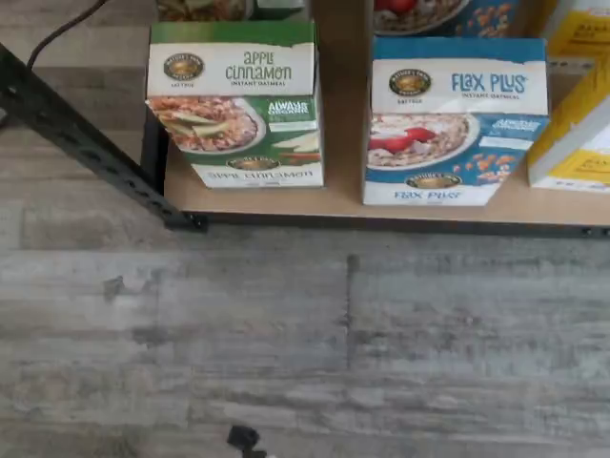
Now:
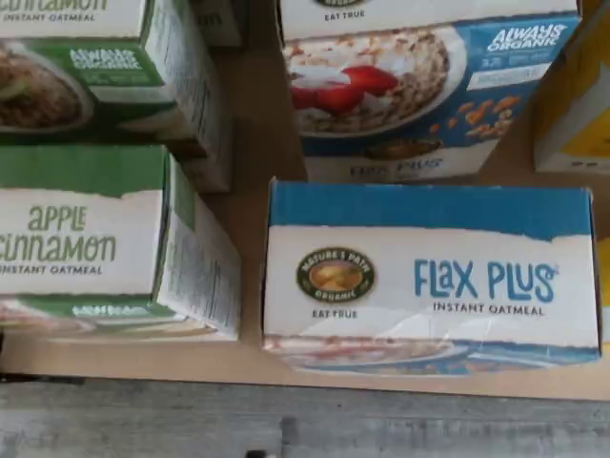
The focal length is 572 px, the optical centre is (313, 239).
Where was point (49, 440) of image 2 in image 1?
[184, 271]
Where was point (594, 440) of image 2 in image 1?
[569, 267]
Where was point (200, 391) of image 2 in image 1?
[289, 238]
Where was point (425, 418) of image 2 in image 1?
[448, 254]
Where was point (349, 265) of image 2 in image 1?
[417, 78]
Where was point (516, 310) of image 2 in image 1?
[505, 98]
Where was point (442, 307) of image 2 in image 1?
[467, 97]
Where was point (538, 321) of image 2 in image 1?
[517, 103]
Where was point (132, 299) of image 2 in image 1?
[303, 97]
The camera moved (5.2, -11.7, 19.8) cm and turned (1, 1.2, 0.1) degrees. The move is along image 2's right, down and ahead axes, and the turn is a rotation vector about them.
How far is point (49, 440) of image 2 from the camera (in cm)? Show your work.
Same point in image 1: (184, 271)
Lens distortion: small
Corrected for the turn = (184, 271) rotated by (-1, -1.2, -0.1) degrees = (171, 281)
Parallax in y = 281 - 440 = -159 px
Pixels from centre = 281 - 239 = 42 px
Depth = (focal length * move down - pixels from centre * move ahead) / parallax = (572 * (-11.7) - 42 * 19.8) / (-159) = (-6692.4 - 831.6) / (-159) = -7524 / (-159) = 47.3 cm
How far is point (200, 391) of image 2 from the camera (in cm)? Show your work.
Same point in image 1: (289, 238)
Lens distortion: small
Corrected for the turn = (289, 238) rotated by (-1, -1.2, -0.1) degrees = (277, 248)
Parallax in y = 248 - 391 = -143 px
Pixels from centre = 248 - 239 = 9 px
Depth = (focal length * move down - pixels from centre * move ahead) / parallax = (572 * (-11.7) - 9 * 19.8) / (-143) = (-6692.4 - 178.2) / (-143) = -6870.6 / (-143) = 48.0 cm
